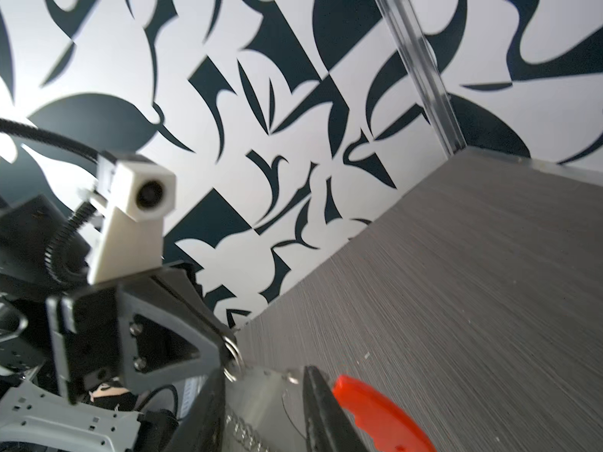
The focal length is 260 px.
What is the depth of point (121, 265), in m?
0.18
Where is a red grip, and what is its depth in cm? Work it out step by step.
Position in the image: (400, 439)
Edges: (370, 435), (398, 407)
Size in pixels = √((398 - 370)² + (435 - 407)²) = 40 px
Physical size ≈ 2.1 cm
Distance = focal length · physical size / size in pixels = 260 · 2.1 / 40 = 13.7 cm
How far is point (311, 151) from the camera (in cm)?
57.7
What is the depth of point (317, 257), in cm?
70.1
